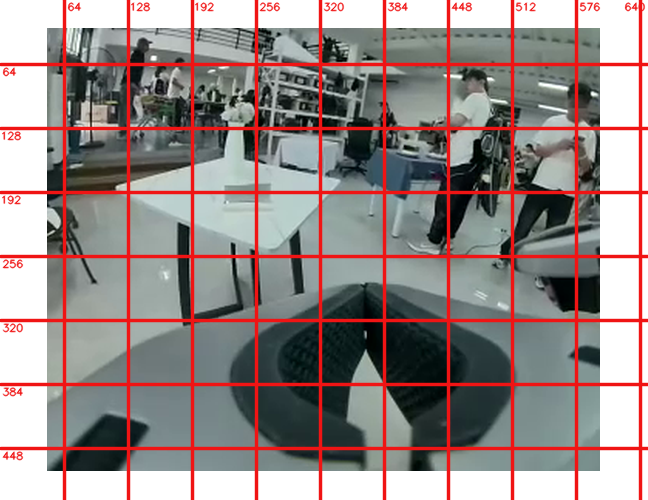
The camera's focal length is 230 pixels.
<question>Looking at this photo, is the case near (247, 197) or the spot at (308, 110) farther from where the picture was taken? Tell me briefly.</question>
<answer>The farther one is the spot at (308, 110).</answer>
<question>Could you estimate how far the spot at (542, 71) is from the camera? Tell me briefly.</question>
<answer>Approximately 261cm.</answer>
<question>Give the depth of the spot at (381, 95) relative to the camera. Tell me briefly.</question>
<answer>Around 451cm.</answer>
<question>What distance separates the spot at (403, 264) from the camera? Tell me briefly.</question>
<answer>Close to 191cm.</answer>
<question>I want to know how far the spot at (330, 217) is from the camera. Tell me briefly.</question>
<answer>Roughly 255cm.</answer>
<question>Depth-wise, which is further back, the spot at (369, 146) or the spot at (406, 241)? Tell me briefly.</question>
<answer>The spot at (369, 146) is further.</answer>
